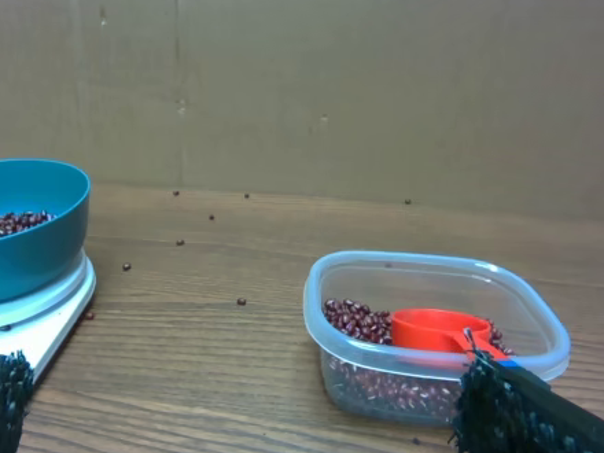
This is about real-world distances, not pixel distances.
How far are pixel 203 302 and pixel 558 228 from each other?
45.8cm

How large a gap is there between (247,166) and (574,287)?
1.305 ft

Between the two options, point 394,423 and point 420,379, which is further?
point 394,423

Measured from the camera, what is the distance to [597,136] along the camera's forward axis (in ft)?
1.922

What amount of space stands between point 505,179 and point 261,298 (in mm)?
384

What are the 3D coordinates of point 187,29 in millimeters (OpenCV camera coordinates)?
(-143, -246, 536)

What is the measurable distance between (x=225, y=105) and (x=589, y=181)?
0.478 m

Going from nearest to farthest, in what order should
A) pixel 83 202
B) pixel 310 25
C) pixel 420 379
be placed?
pixel 420 379
pixel 83 202
pixel 310 25

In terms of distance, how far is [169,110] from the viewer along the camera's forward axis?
58.0cm

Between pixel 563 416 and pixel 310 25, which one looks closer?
pixel 563 416

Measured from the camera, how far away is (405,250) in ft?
1.691

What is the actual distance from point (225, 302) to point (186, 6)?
1.203 ft

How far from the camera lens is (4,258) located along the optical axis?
11.20 inches

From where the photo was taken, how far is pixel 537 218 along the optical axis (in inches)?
24.36

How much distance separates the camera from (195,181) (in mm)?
625

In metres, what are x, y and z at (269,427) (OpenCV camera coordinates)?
(-0.022, 0.131, 0.293)

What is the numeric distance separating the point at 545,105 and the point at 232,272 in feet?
1.409

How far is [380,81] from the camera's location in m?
0.561

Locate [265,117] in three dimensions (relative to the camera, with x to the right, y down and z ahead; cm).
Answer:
(-4.9, -14.4, 58.3)

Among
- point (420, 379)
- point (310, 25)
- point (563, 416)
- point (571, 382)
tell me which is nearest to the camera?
point (563, 416)

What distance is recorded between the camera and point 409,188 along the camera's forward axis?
0.622m

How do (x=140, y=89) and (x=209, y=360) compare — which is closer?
(x=209, y=360)

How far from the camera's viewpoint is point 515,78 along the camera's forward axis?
0.558 metres
